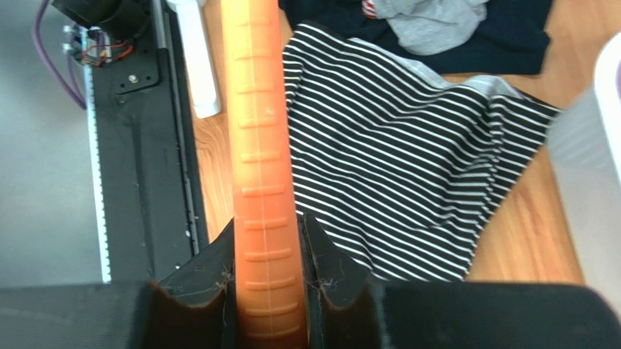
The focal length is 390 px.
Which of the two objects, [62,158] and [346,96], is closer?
[346,96]

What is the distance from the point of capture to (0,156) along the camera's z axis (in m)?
0.548

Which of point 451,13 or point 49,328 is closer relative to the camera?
point 49,328

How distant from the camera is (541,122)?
1.402 ft

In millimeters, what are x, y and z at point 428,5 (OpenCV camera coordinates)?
(131, -188, 445)

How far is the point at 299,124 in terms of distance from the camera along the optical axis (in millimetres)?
459

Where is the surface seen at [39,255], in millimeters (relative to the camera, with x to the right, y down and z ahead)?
(-379, 114, 517)

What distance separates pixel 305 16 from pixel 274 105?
0.443m

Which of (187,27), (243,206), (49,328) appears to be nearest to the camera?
(49,328)

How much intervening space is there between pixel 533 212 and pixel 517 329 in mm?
457

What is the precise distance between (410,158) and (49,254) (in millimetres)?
495

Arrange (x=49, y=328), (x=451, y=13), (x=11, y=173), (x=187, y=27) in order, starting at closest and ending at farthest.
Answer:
(x=49, y=328)
(x=451, y=13)
(x=187, y=27)
(x=11, y=173)

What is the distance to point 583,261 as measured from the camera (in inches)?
15.21

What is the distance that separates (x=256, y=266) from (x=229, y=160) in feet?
1.389

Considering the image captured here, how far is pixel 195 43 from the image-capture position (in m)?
0.498

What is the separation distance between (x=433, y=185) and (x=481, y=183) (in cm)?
4.6

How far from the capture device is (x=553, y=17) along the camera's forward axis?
45.4cm

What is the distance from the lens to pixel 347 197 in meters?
0.453

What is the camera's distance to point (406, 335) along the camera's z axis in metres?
0.033

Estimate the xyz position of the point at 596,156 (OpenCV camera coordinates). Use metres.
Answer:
(0.212, -0.013, 0.307)

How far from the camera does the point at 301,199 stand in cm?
45.7

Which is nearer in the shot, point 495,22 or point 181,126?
point 495,22

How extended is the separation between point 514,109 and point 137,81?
1.514ft
